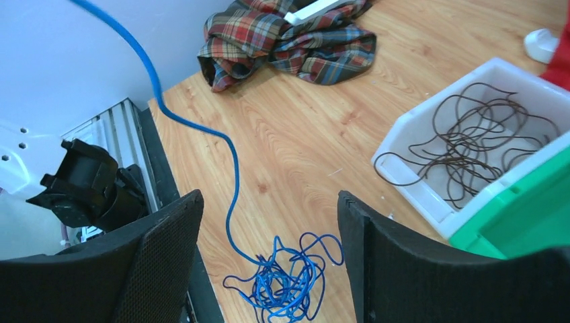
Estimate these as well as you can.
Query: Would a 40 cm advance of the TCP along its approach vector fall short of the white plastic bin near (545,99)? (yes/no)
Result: No
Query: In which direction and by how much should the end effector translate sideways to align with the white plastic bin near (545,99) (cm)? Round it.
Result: right: 28
